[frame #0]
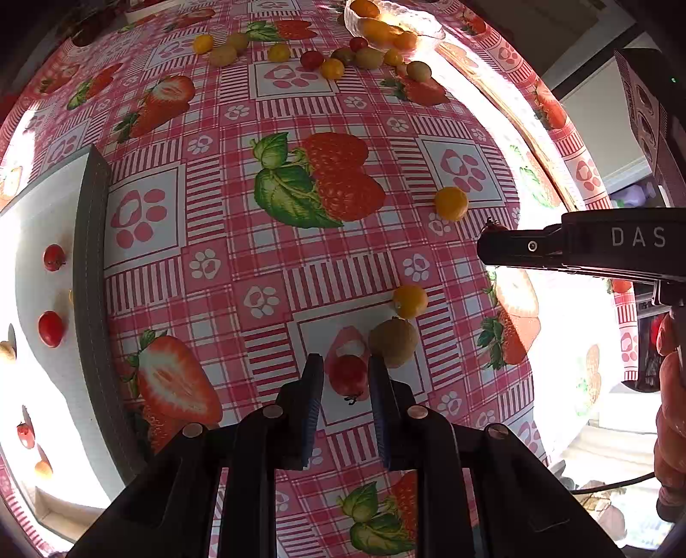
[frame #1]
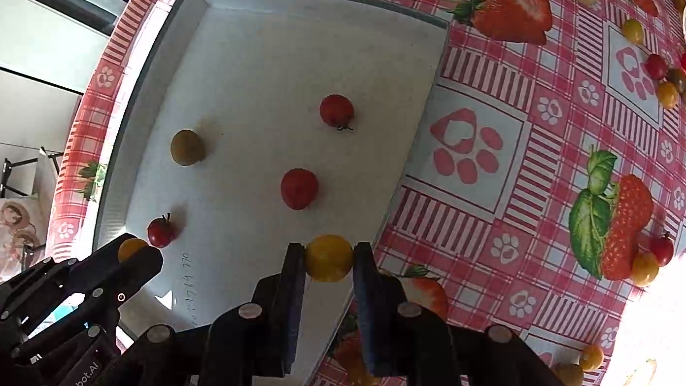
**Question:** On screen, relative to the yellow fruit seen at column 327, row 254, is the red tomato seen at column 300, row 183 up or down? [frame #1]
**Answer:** up

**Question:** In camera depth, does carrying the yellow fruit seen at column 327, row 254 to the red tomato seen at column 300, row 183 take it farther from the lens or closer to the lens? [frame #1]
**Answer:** farther

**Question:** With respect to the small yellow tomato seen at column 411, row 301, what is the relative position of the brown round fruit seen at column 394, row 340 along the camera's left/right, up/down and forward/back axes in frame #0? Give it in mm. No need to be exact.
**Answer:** 10 left; 20 down; 7 back

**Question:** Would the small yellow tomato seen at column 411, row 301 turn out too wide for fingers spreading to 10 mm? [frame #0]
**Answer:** Yes

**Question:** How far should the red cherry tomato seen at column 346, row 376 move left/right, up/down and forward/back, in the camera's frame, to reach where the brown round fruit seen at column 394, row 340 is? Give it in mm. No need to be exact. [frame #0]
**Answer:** 25 right; 21 up; 3 back

